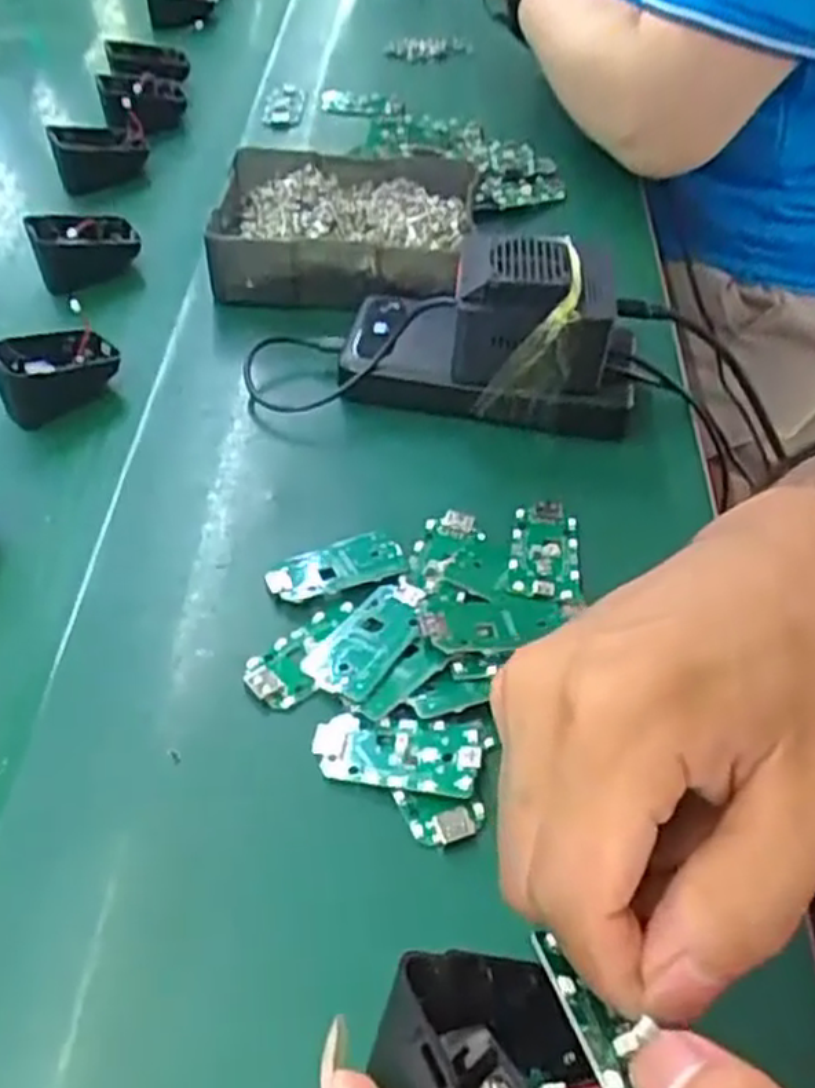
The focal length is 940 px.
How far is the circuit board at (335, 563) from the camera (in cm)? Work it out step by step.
Opposite edges: (266, 587), (403, 549)
Actual size ≈ 6.5 cm
Size in pixels = √((403 − 266)² + (587 − 549)²) = 142 px
Distance from the camera = focal length × actual size ÷ size in pixels = 940 × 6.5 ÷ 142 = 43.0 cm
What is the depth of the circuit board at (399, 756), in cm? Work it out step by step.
Opposite edges: (312, 746), (484, 763)
Actual size ≈ 6.8 cm
Size in pixels = √((484 − 312)² + (763 − 746)²) = 173 px
Distance from the camera = focal length × actual size ÷ size in pixels = 940 × 6.8 ÷ 173 = 36.9 cm
